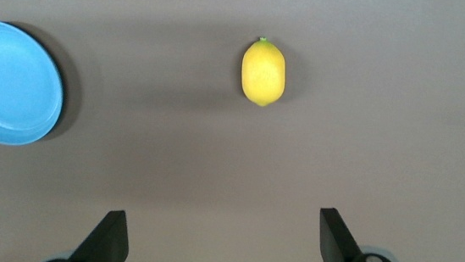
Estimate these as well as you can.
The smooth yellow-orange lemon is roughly 57 mm across.
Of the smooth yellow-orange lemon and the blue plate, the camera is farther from the blue plate.
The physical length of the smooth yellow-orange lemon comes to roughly 91 mm.
